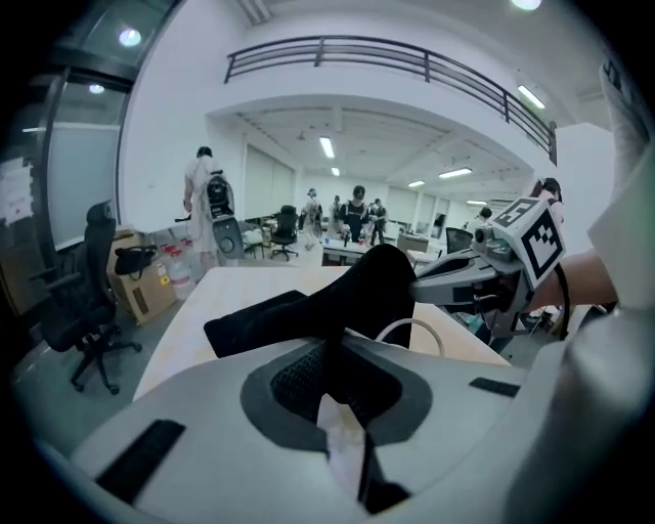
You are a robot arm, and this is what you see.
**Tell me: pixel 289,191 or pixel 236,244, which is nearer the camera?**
Pixel 236,244 is closer to the camera.

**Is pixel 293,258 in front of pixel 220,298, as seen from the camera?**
No

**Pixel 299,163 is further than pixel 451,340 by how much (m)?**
Something like 4.61m.

